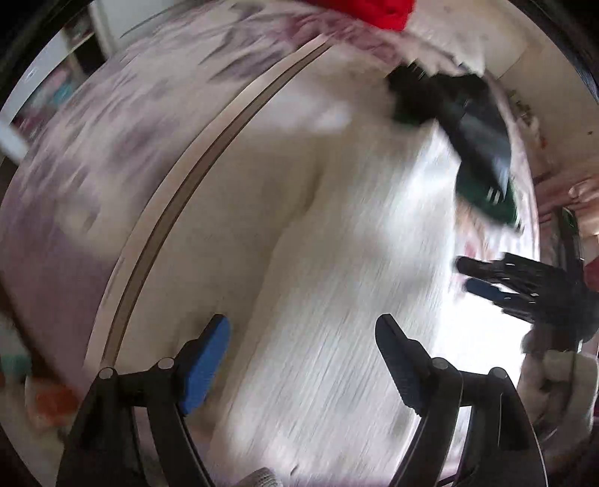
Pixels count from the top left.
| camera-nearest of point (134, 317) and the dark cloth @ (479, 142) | Point (134, 317). |
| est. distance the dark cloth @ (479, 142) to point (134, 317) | 55.9 centimeters. |
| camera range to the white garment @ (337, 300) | 25.3 centimeters. |
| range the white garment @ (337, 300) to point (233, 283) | 11.8 centimeters. |
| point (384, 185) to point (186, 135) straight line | 28.7 centimeters. |
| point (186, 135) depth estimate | 26.7 centimeters. |
